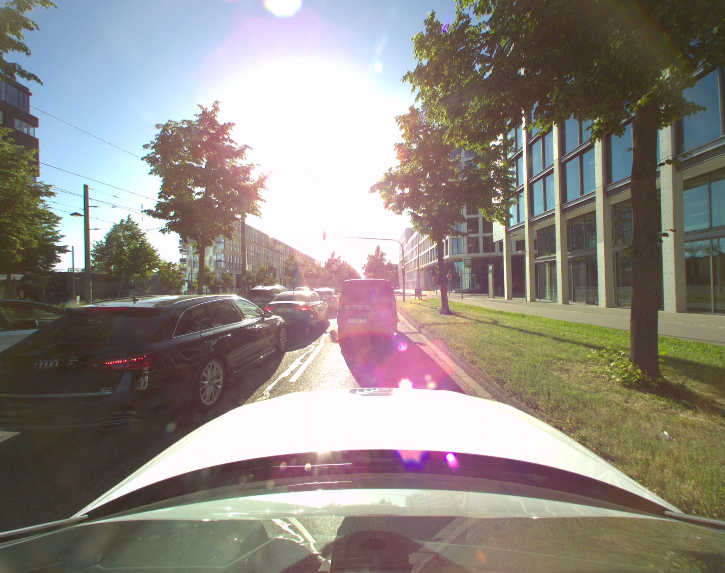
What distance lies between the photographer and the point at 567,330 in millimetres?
8390

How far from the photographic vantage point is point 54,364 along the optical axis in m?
2.49

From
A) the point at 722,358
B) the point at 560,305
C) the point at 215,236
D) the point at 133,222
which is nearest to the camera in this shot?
the point at 722,358

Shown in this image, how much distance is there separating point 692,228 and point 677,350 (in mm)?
14211

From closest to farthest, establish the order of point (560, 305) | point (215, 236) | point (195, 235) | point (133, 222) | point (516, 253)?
point (195, 235)
point (215, 236)
point (560, 305)
point (133, 222)
point (516, 253)

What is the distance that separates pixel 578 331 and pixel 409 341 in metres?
5.18

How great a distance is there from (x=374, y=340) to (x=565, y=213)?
808 inches

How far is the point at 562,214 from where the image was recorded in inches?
803

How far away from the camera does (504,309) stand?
18580 millimetres

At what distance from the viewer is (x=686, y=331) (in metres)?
8.37

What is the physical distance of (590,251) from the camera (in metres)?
20.0

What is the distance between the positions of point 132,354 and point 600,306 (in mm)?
22104

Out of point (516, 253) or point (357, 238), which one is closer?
point (357, 238)

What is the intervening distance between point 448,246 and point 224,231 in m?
41.0

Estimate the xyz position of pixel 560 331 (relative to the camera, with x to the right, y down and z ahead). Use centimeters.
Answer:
(575, 136, 808)

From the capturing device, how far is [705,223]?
13.7 meters

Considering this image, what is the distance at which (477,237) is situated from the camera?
4837 centimetres

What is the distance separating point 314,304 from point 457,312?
8.47m

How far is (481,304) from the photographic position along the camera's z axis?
23.3m

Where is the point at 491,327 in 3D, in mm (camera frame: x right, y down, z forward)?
(4093, 1378, 8947)

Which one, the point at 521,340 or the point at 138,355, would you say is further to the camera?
the point at 521,340

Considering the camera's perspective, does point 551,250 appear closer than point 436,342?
No

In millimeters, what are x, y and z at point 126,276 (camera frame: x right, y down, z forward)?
(-29523, -959, 33257)
